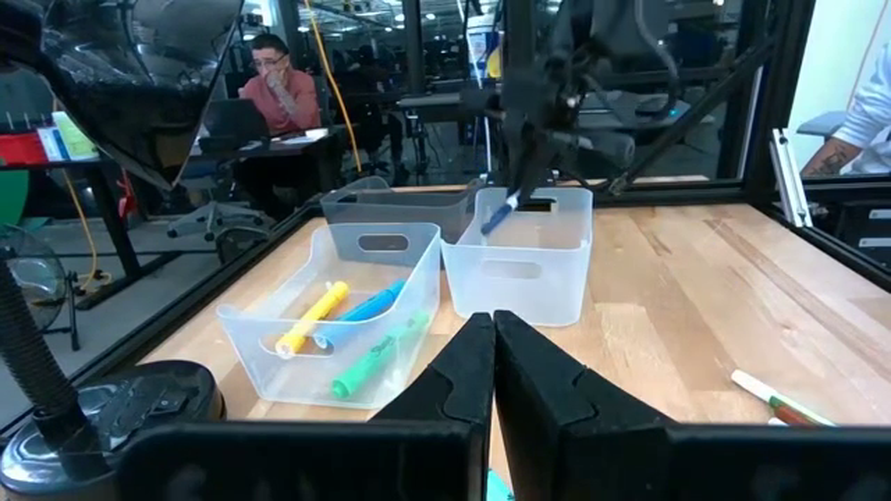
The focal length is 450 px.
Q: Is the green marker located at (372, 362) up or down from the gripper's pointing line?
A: down
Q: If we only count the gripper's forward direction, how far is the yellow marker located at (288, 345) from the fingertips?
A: 18.1 centimetres
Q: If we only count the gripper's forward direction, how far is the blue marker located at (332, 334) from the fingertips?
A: 17.6 centimetres
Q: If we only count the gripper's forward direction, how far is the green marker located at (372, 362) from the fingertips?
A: 18.1 centimetres
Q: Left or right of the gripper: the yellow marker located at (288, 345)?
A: left
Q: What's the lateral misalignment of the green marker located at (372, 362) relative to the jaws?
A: left: 6.6 centimetres
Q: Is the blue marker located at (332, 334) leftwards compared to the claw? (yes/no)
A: yes
